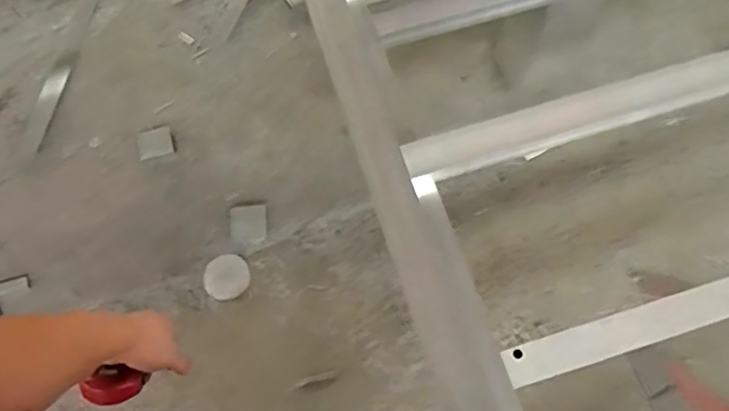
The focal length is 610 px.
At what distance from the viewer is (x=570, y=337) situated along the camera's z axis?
0.972 meters

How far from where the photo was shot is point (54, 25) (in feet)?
6.194

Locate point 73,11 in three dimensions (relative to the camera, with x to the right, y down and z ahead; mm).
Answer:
(-915, -611, 1909)

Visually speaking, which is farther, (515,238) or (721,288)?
(515,238)

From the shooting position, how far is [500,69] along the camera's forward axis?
171.2 cm

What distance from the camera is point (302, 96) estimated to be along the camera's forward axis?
67.07 inches

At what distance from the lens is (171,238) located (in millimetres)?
1574

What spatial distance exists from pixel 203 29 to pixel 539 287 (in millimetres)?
1220

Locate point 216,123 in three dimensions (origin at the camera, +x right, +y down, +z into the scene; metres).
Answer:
(-0.422, -0.234, 1.728)

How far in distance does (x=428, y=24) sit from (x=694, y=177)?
870mm

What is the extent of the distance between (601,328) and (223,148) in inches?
43.67

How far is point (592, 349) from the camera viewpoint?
96.0cm

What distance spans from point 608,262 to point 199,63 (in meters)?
1.265

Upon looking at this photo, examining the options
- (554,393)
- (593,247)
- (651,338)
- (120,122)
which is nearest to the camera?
(651,338)

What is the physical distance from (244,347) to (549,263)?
0.777 m

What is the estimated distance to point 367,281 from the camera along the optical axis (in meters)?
1.491

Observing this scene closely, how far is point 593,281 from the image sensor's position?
1.480 m

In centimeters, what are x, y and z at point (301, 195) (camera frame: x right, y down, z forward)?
(-17.0, -2.8, 163.0)

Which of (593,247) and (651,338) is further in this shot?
(593,247)

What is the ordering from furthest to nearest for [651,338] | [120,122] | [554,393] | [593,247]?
[120,122] > [593,247] > [554,393] > [651,338]

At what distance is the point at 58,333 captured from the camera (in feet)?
1.668

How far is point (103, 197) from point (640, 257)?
140.9 centimetres

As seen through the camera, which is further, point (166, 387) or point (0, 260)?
point (0, 260)
